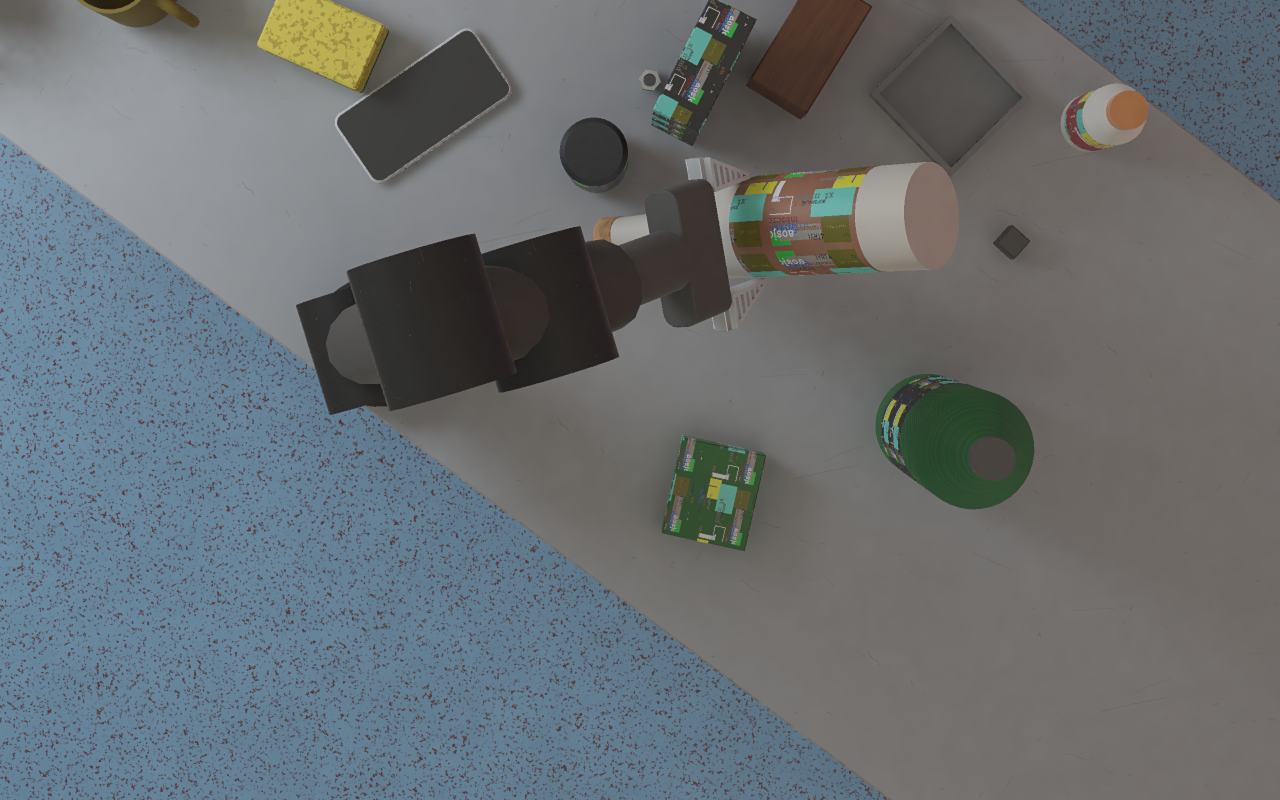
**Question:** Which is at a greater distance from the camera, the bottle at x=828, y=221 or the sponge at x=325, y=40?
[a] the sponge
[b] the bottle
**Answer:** [a]

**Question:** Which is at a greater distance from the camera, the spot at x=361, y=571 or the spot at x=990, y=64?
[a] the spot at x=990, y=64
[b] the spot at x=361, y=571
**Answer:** [b]

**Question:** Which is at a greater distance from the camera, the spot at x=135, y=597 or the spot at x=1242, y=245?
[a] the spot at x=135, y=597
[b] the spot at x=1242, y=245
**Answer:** [a]

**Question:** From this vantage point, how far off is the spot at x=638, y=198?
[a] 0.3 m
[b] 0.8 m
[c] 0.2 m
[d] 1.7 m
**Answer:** [d]

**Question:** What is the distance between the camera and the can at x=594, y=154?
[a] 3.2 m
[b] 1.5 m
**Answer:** [b]

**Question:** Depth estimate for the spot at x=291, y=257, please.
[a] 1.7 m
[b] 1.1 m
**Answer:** [a]

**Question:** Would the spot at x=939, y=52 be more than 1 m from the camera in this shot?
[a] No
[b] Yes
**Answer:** [b]

